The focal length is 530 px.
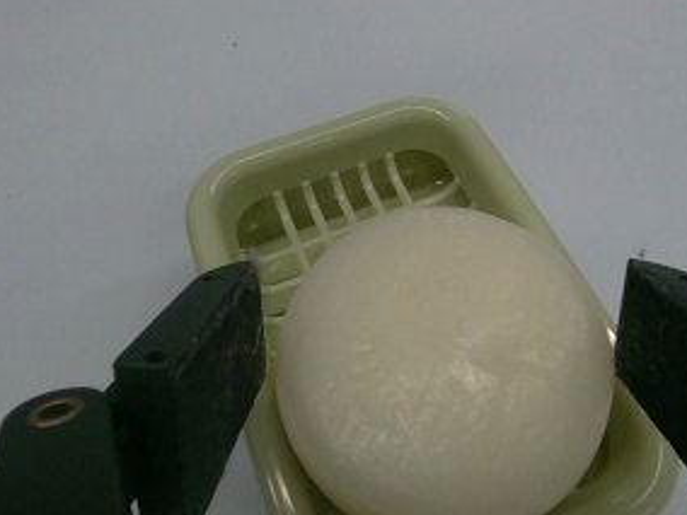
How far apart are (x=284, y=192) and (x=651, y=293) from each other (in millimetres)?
101

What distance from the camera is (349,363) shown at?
7.4cm

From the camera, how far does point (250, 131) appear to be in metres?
0.19

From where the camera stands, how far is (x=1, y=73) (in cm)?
21.8

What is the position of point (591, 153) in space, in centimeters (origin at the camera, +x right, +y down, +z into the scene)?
(8.7, -3.6, 17.7)

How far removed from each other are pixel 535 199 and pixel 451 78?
2.41 inches

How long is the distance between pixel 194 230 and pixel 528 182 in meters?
0.11

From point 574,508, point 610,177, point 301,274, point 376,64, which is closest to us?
point 574,508

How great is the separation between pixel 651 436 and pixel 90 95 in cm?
21.6

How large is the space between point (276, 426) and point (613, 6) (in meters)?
0.22

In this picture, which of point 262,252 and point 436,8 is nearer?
point 262,252

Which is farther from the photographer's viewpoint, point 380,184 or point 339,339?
point 380,184

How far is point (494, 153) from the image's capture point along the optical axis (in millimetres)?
142

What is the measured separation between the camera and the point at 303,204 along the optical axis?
15.7cm

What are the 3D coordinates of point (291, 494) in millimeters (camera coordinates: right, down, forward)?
(-10, 48, 105)

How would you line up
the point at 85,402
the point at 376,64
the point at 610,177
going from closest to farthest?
the point at 85,402 < the point at 610,177 < the point at 376,64

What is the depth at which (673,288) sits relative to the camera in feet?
0.26

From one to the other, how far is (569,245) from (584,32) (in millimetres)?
101

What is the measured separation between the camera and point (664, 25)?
204mm

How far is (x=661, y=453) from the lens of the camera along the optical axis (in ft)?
0.33

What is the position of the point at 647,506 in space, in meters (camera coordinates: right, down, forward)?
(0.060, 0.049, 0.097)

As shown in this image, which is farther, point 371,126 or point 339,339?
point 371,126

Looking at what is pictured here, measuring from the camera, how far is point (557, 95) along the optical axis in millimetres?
190
